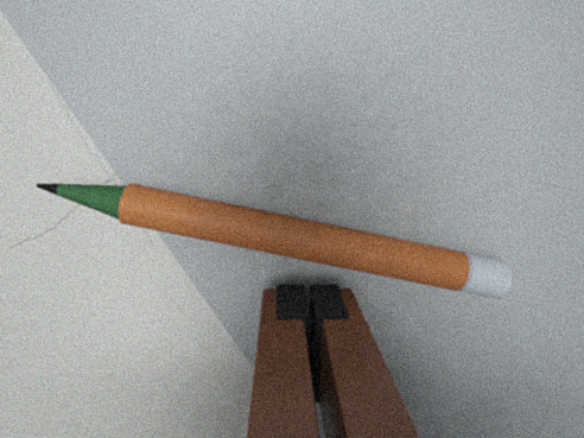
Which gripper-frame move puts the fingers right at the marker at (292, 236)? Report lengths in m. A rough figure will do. Left by 0.00 m / up by 0.03 m / forward by 0.00 m
